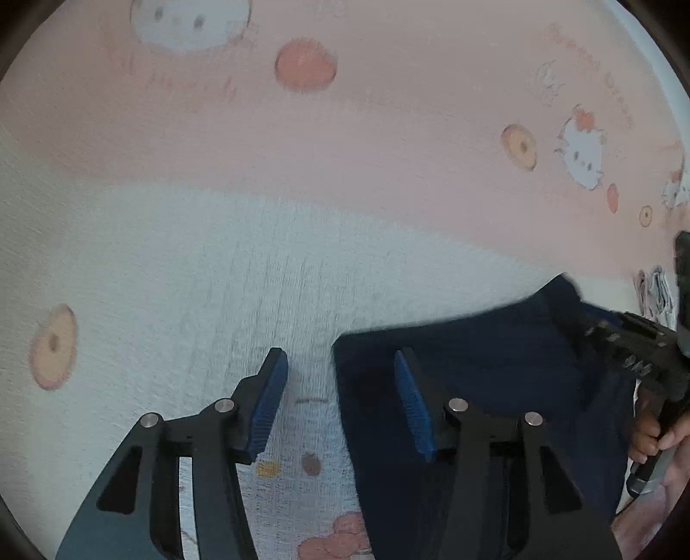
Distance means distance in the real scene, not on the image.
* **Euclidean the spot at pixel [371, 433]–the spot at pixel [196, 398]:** 9 centimeters.
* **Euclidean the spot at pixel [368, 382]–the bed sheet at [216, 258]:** 11 centimeters.
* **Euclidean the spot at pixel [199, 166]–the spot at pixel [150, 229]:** 6 centimeters.
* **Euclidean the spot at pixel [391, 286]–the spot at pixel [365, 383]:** 6 centimeters.
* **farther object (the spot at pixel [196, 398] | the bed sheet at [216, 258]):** The bed sheet at [216, 258].
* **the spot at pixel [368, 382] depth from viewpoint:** 13 centimeters.
